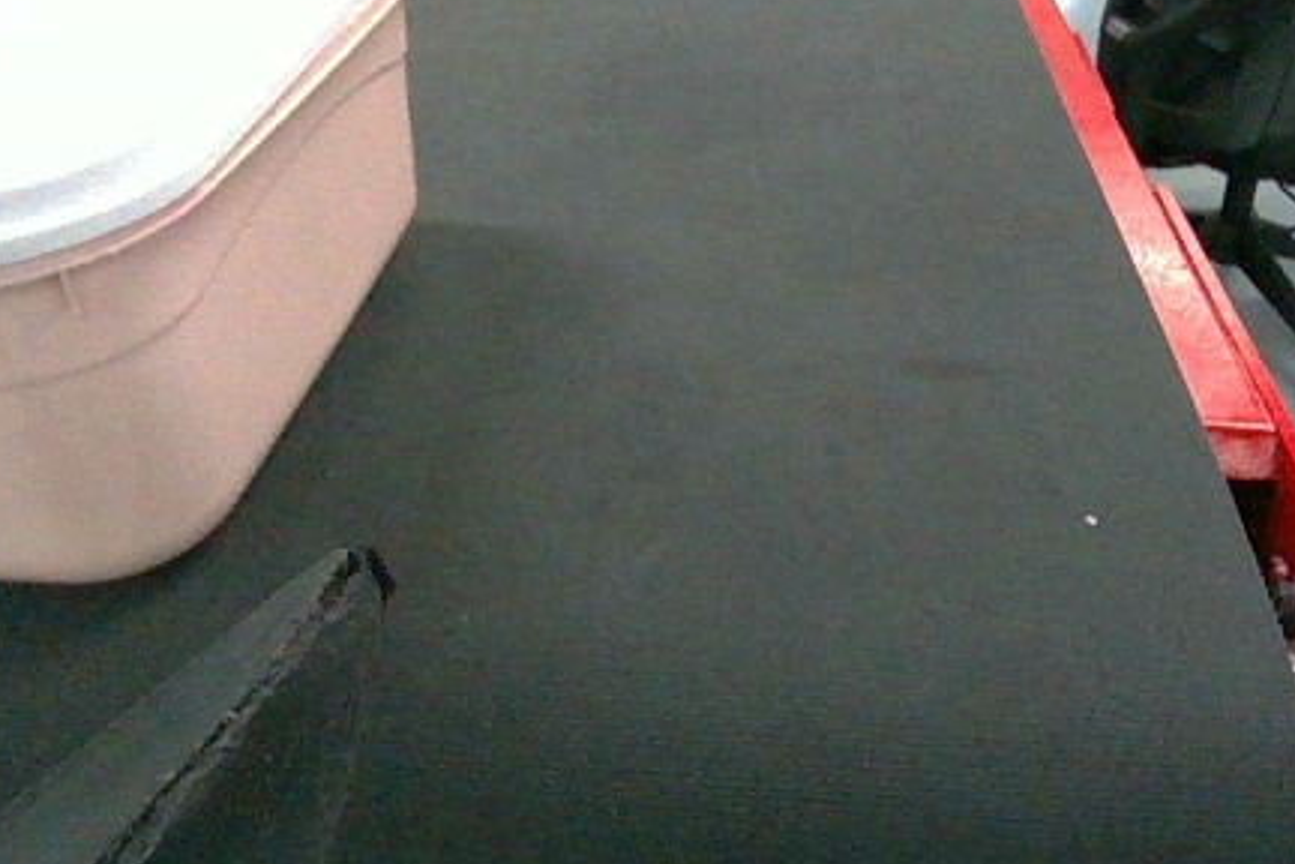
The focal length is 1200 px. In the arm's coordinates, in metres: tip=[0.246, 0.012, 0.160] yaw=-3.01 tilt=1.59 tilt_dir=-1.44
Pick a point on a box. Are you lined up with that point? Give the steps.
Box: at (70, 376)
Going straight down, the gripper lands: below the picture
Error right in the picture ≈ -0.202 m
Error up in the picture ≈ 0.205 m
Picture right, in the arm's axes = (cos(yaw), sin(yaw)) = (cos(-3.01), sin(-3.01)) = (-0.991, -0.131)
Picture up, in the arm's axes = (-sin(yaw), cos(yaw)) = (0.131, -0.991)
Move = error right * picture right + error up * picture up = -0.202 * (-0.991, -0.131) + 0.205 * (0.131, -0.991) = (0.227, -0.177) m
Goal = tip + move = (0.246, 0.012) + (0.227, -0.177) = (0.473, -0.165) m
Distance to move = sqrt(0.227^2 + (-0.177)^2) = 0.288 m
Lined up (within 0.02 m)? 0.288 >= 0.02, so no
